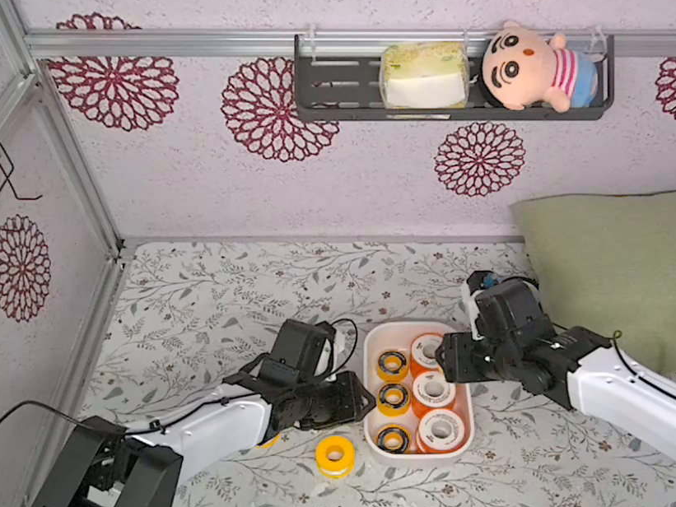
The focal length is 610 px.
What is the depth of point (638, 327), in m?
0.963
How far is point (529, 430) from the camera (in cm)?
97.6
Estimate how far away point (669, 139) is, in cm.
112.9
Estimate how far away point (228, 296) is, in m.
1.157
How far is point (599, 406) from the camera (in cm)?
60.4
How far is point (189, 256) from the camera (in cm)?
122.3
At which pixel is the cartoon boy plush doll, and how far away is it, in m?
(519, 68), 0.859 m
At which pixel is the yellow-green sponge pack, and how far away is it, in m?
(414, 76), 0.924 m
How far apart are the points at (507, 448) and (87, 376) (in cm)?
72.0
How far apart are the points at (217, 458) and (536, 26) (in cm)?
79.0
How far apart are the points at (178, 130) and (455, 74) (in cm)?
50.1
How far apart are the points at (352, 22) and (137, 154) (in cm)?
46.6
